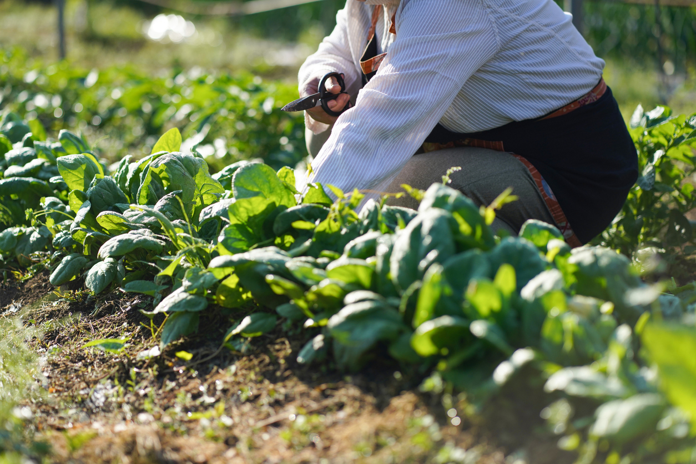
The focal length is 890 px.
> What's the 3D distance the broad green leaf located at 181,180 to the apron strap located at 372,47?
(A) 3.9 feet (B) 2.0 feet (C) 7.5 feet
(B)
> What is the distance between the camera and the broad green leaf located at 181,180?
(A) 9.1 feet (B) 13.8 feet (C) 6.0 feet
(C)
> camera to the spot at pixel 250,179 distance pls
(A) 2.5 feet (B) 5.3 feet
(B)
